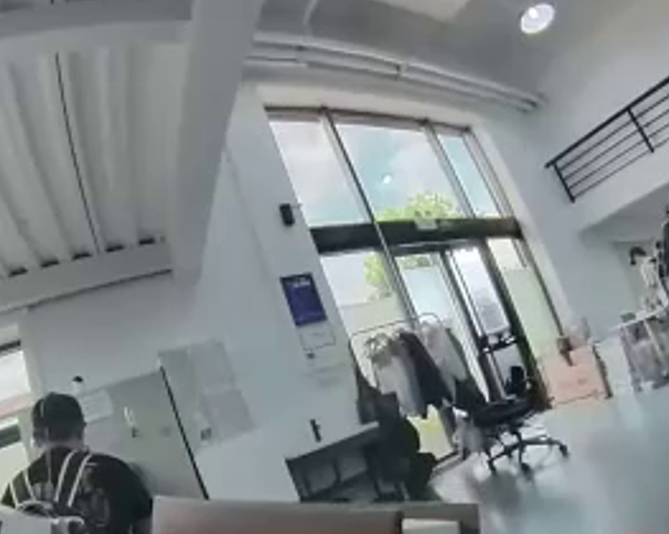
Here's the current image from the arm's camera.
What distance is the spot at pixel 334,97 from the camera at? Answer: The spot at pixel 334,97 sits about 4.765 m away.
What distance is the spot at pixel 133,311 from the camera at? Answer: The spot at pixel 133,311 sits about 2.733 m away.
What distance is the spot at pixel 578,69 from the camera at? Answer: The spot at pixel 578,69 sits about 5.418 m away.
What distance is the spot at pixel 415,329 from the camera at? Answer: The spot at pixel 415,329 sits about 3.468 m away.
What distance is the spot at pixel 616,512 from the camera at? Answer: The spot at pixel 616,512 sits about 1.315 m away.
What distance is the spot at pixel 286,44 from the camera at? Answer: The spot at pixel 286,44 sits about 4.139 m away.
